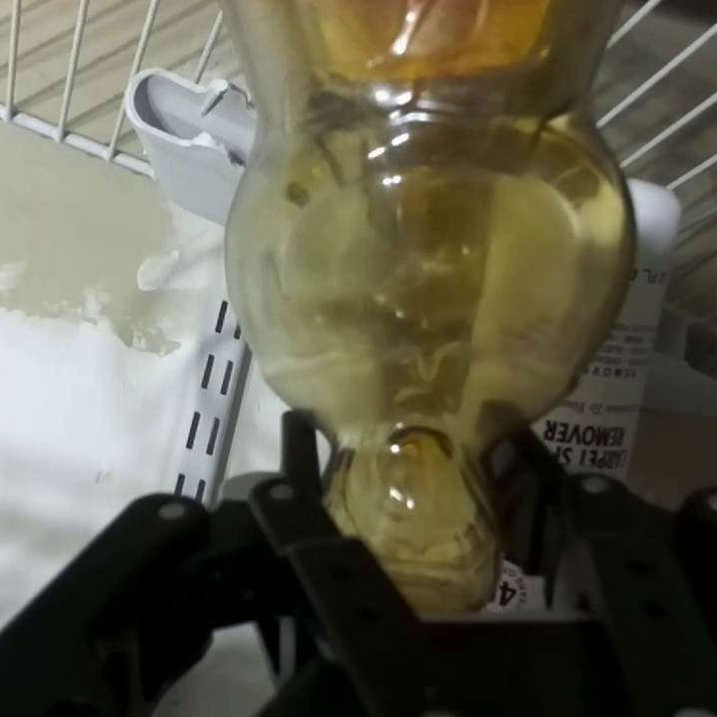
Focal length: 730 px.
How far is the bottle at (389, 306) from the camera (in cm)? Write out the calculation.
Actual size ≈ 7.6 cm
Edge pixels: (235, 307), (619, 305)
Size in the image = √((619 − 235)² + (307 − 305)²) = 384 px
Depth = focal length × actual size ÷ size in the image = 730 × 7.6 ÷ 384 = 14.4 cm
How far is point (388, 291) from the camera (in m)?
0.135
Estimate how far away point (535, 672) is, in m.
0.087
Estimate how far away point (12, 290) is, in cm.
36.2
